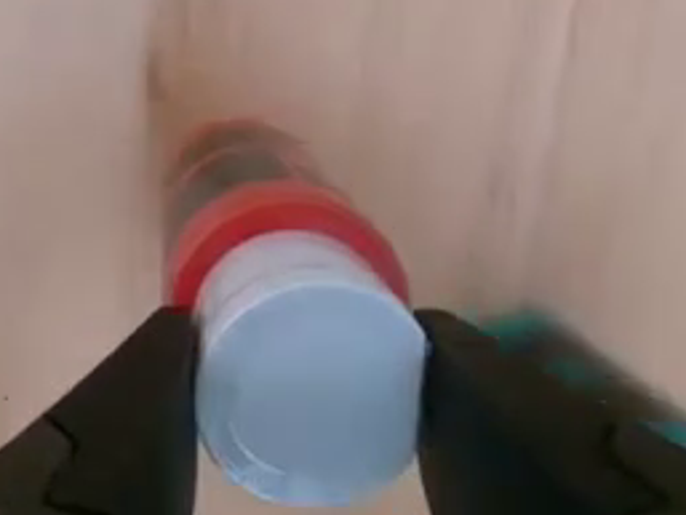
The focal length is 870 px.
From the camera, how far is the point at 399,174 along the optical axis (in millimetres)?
204

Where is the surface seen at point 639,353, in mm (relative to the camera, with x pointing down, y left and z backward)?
(24, -73, -230)

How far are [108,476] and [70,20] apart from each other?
139mm

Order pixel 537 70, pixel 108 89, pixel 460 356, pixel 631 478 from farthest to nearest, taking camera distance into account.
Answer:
pixel 537 70, pixel 108 89, pixel 460 356, pixel 631 478

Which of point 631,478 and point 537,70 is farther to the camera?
point 537,70

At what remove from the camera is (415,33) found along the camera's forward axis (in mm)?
197

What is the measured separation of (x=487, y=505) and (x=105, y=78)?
134 millimetres

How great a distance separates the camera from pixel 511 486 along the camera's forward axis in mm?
77

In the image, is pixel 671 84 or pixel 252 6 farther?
pixel 671 84

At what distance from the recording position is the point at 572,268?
22.0cm

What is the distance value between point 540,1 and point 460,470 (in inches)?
5.57

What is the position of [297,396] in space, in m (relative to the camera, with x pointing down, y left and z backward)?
(0.015, 0.005, -0.095)

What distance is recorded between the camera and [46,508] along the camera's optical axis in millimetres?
59

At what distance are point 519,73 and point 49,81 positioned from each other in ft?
0.351

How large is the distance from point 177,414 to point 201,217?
4.5 centimetres

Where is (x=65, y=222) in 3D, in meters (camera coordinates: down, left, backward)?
(-0.008, 0.063, -0.189)

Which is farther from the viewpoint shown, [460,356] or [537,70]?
[537,70]

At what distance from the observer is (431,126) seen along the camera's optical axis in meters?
0.203

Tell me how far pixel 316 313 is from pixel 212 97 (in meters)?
0.109

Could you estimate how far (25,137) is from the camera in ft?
0.598

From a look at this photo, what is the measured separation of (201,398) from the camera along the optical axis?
93 millimetres

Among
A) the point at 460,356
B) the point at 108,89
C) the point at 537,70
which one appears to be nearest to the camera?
the point at 460,356

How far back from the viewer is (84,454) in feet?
0.221
